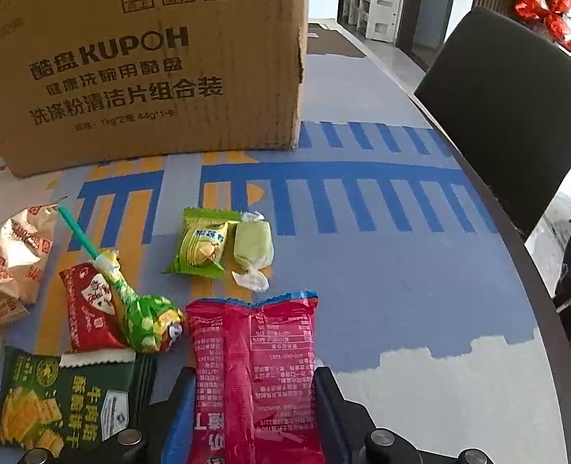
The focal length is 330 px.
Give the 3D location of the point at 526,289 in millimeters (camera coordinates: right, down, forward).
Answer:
(153, 27, 161)

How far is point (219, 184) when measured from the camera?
197mm

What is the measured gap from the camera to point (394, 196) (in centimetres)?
20.0

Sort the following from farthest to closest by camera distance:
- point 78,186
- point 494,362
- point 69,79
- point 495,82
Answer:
point 495,82 > point 78,186 > point 69,79 > point 494,362

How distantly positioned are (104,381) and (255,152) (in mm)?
169

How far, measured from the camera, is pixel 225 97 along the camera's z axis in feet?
0.600

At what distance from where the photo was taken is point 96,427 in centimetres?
9.1

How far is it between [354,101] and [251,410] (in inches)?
10.71

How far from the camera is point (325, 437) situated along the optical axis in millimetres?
80

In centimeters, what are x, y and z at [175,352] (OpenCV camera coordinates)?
(-4.7, 5.1, 12.7)

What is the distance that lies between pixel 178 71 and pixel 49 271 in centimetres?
13.7

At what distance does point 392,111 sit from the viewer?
27.9cm

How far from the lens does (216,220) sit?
16.3 centimetres

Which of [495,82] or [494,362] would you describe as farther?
[495,82]

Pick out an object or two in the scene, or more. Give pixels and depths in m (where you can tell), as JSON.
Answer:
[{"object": "dark chair", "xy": [515, 110]}, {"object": "pink snack packet", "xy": [256, 400], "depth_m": 0.098}, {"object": "dark green cracker packet", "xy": [61, 400], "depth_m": 0.097}]

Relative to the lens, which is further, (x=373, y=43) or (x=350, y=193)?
(x=373, y=43)

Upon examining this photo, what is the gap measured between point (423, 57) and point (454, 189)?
331.4 cm

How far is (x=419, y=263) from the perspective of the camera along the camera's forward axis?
0.167 meters
